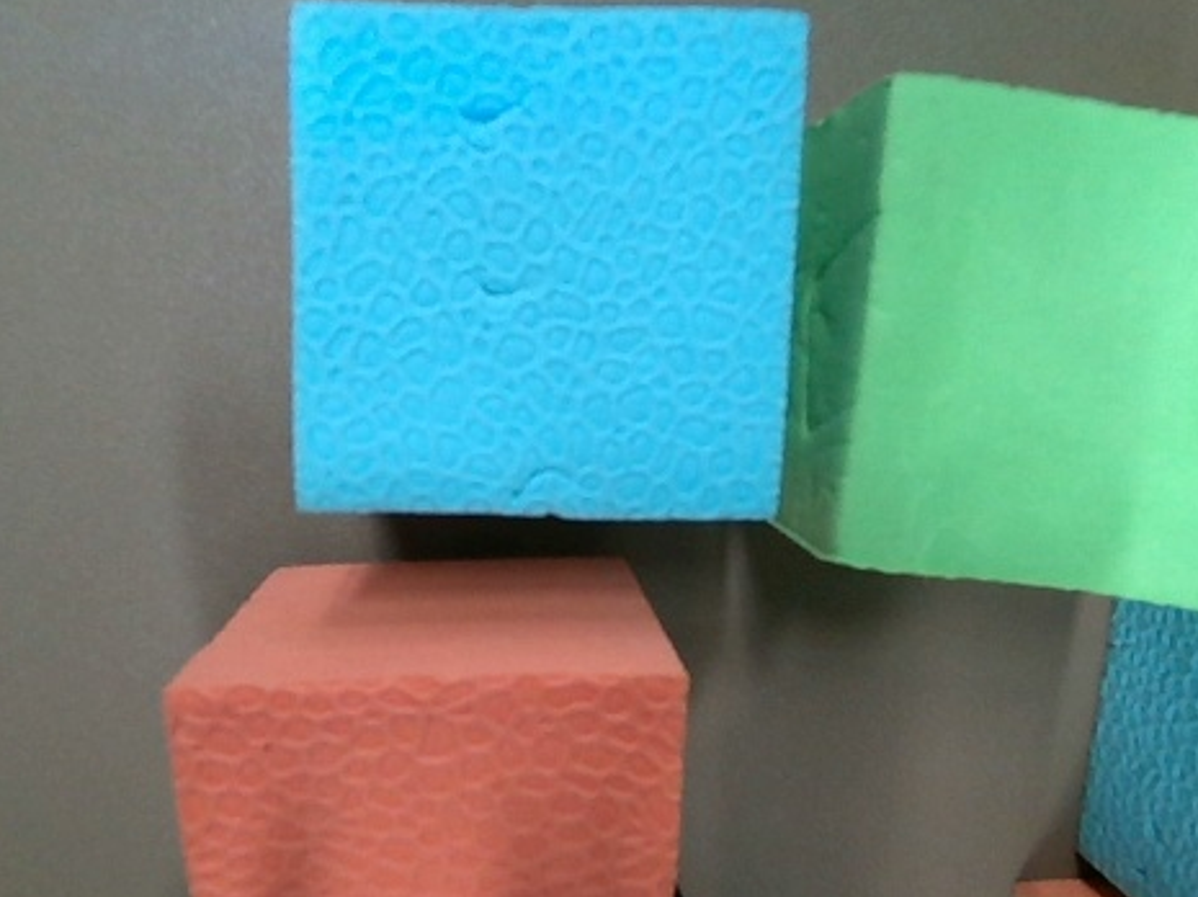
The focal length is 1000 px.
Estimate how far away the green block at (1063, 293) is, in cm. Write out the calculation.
Physical span: about 5.9 cm
Opposite edges: (1029, 582), (1086, 101)
Apparent span = sqrt((1086 - 1029)^2 + (582 - 101)^2) = 484 px
Depth = focal length * physical span / apparent span = 1000 * 5.9 / 484 = 12.2 cm
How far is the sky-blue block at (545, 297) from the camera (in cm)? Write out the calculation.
Physical span: about 5.8 cm
Opposite edges: (542, 515), (550, 7)
Apparent span = sqrt((550 - 542)^2 + (515 - 7)^2) = 508 px
Depth = focal length * physical span / apparent span = 1000 * 5.8 / 508 = 11.4 cm
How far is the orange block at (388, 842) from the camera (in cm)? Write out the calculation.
Physical span: about 5.6 cm
Opposite edges: (184, 842), (676, 842)
Apparent span = 676 - 184 = 492 px
Depth = focal length * physical span / apparent span = 1000 * 5.6 / 492 = 11.4 cm
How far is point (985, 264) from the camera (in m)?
0.120
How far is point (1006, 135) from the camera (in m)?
0.117
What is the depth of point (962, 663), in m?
0.193
